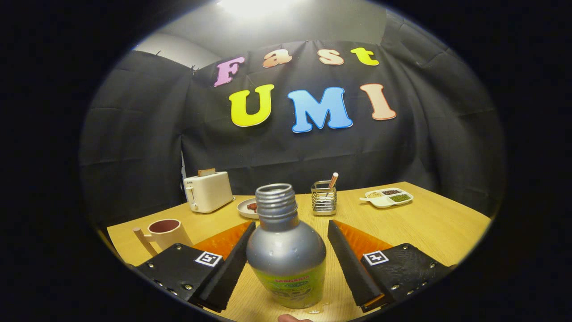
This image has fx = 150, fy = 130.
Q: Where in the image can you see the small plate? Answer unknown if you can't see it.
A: (248, 208)
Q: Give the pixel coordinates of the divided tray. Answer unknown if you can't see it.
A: (388, 197)
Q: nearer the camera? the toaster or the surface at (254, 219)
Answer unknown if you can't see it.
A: The surface at (254, 219)
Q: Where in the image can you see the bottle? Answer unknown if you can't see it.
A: (286, 255)
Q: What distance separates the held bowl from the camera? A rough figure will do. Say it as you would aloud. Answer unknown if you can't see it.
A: unknown
